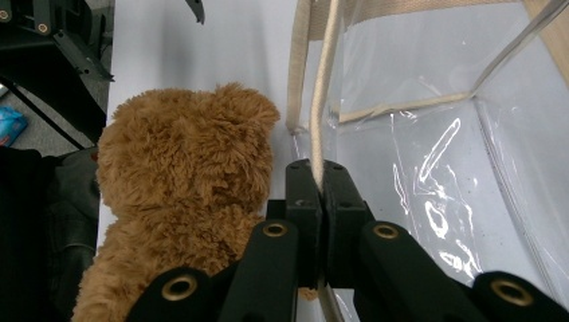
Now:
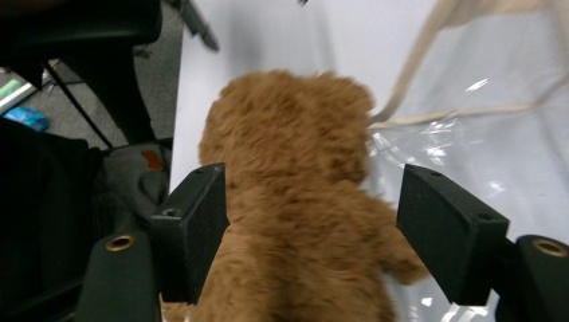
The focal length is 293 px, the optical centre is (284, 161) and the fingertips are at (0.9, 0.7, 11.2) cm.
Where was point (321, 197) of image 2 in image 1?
[196, 229]
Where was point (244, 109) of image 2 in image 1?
[122, 140]
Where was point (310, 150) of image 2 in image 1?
[185, 181]
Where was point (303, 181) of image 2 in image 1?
[179, 213]
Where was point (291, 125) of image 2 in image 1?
[167, 155]
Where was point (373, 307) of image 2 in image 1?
out of view
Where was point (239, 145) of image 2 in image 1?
[119, 178]
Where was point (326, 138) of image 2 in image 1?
[206, 166]
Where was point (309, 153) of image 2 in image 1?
[184, 184]
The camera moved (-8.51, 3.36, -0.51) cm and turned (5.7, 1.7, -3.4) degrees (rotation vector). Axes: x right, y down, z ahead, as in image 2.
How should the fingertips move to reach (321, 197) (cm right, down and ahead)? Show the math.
Same point in image 1: (196, 229)
Lens distortion: small
Corrected for the turn = (196, 229) rotated by (-5.7, -1.7, 3.4) degrees = (179, 255)
Parallax in x = 179 - 321 = -142 px
Pixels from centre = 179 - 284 = -105 px
Depth = (focal length · move right - pixels from centre · move ahead) / parallax = (293 · (-8.51) - (-105) · (-0.51)) / (-142) = (-2493.43 - 53.55) / (-142) = -2546.98 / (-142) = 17.9 cm
Right of the camera = (x - centre x) · depth / focal length = (321 - 284) · 17.9 / 293 = 2.3 cm
Down from the camera = (y - centre y) · depth / focal length = (197 - 161) · 17.9 / 293 = 2.2 cm
Offset = (right, down, depth) - fingertips = (2.3, 2.2, 17.9) - (0.9, 0.7, 11.2) = (1.4, 1.5, 6.7) cm
Would the fingertips close on that exact spot? no
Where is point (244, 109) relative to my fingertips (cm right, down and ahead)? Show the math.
Same point in image 1: (122, 140)
Lens distortion: small
Corrected for the turn = (122, 140) rotated by (-5.7, -1.7, 3.4) degrees = (112, 159)
Parallax in x = 112 - 244 = -132 px
Pixels from centre = 112 - 284 = -172 px
Depth = (focal length · move right - pixels from centre · move ahead) / parallax = (293 · (-8.51) - (-172) · (-0.51)) / (-132) = (-2493.43 - 87.72) / (-132) = -2581.15 / (-132) = 19.6 cm
Right of the camera = (x - centre x) · depth / focal length = (244 - 284) · 19.6 / 293 = -2.7 cm
Down from the camera = (y - centre y) · depth / focal length = (109 - 161) · 19.6 / 293 = -3.5 cm
Offset = (right, down, depth) - fingertips = (-2.7, -3.5, 19.6) - (0.9, 0.7, 11.2) = (-3.6, -4.2, 8.4) cm
Would the fingertips close on that exact spot? no
